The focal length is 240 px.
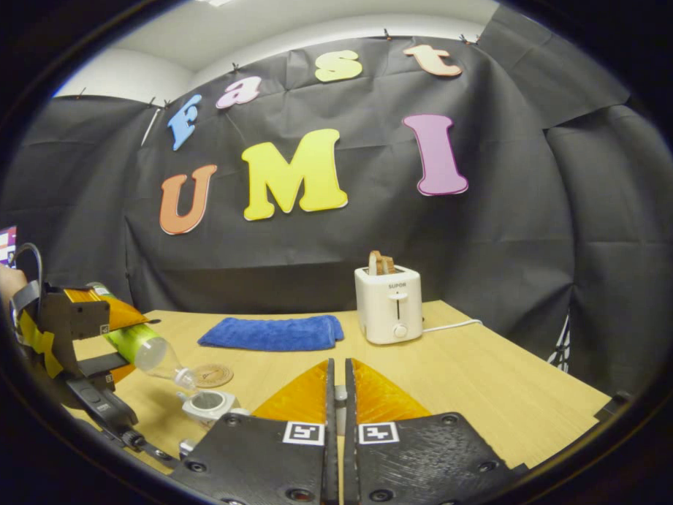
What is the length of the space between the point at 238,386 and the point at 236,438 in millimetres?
356

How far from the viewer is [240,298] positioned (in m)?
0.79

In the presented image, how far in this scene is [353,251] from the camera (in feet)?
2.29

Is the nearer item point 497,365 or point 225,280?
point 497,365

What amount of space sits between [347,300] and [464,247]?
39.3 cm

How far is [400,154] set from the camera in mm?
632

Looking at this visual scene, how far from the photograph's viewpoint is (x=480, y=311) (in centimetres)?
59.8

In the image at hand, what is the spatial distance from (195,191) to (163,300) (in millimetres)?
564

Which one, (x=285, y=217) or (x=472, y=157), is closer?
(x=472, y=157)

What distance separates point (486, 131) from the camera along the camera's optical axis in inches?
20.85

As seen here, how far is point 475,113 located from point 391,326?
0.73 metres

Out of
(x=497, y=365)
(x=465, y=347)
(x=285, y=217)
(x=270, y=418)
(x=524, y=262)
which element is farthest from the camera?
(x=285, y=217)

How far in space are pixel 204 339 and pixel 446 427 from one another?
63.0cm

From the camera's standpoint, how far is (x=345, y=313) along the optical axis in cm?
71.5

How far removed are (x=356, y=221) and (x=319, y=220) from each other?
11.3cm

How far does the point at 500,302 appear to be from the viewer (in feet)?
1.85

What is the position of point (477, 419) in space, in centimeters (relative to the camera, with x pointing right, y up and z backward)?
(17.6, -22.5, -18.6)

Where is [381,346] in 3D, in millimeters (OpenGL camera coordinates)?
(95, -220, -465)

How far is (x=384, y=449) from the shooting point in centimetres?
4.8

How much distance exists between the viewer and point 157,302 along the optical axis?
2.832ft

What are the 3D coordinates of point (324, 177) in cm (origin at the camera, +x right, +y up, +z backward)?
(-3.7, 26.0, -70.6)

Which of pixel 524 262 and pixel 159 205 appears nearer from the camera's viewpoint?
pixel 524 262

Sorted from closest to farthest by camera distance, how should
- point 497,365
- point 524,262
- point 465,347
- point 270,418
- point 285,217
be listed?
point 270,418 → point 497,365 → point 465,347 → point 524,262 → point 285,217
